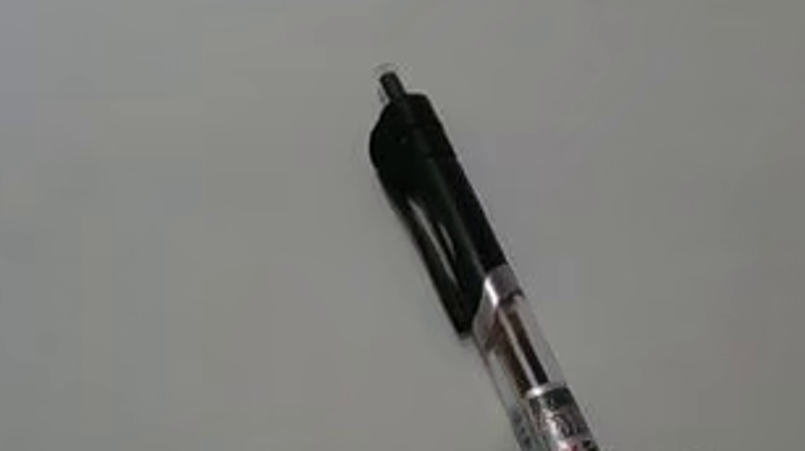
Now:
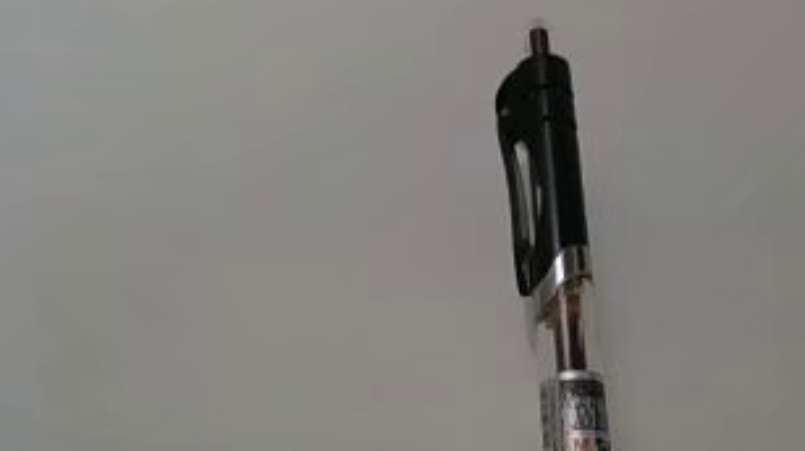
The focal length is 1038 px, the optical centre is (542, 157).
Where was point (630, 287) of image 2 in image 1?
[576, 254]
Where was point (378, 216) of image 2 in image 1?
[297, 163]
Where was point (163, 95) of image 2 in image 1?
[56, 14]
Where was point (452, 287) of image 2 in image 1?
[377, 246]
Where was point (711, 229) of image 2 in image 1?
[668, 193]
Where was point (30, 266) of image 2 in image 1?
out of view
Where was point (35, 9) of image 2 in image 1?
out of view
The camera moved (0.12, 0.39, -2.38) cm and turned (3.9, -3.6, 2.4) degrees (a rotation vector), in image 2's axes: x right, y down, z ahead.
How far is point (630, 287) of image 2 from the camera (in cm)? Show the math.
In image 1: (576, 254)
Lens distortion: small
Without the rotation = (576, 254) rotated by (-3.9, 3.6, -2.4) degrees = (648, 323)
Parallax in y = 323 - 287 = 36 px
Pixels from centre = 323 - 157 = 166 px
Depth = (focal length * move down - pixels from centre * move ahead) / parallax = (1038 * 0.39 - 166 * (-2.38)) / 36 = (404.82 - (-395.08)) / 36 = 799.9 / 36 = 22.2 cm
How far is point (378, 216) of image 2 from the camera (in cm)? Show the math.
In image 1: (297, 163)
Lens distortion: small
Without the rotation = (297, 163) rotated by (-3.9, 3.6, -2.4) degrees = (366, 242)
Parallax in y = 242 - 216 = 26 px
Pixels from centre = 242 - 157 = 85 px
Depth = (focal length * move down - pixels from centre * move ahead) / parallax = (1038 * 0.39 - 85 * (-2.38)) / 26 = (404.82 - (-202.3)) / 26 = 607.12 / 26 = 23.4 cm
